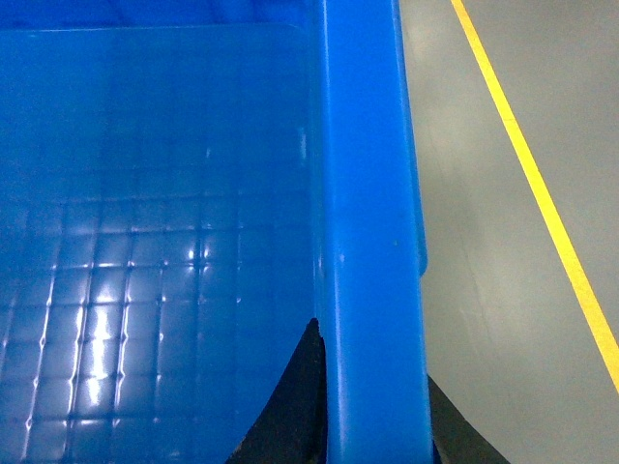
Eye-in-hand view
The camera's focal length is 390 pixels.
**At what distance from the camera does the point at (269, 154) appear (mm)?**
248 millimetres

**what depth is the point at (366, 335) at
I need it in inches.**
2.6 inches

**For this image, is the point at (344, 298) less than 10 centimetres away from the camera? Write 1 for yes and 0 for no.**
1

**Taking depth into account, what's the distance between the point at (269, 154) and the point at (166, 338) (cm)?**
12.7 centimetres

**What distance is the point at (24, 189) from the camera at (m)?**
0.248 metres

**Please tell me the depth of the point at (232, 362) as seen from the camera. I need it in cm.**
21.6 centimetres

